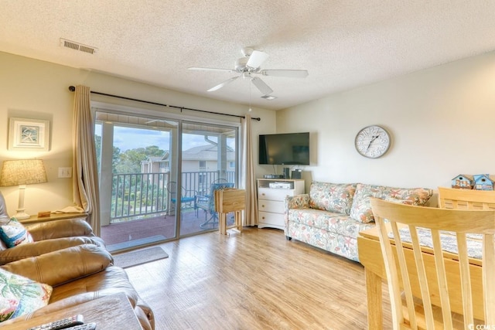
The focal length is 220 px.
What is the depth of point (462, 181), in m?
2.414
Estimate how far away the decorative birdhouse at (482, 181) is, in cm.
228.3
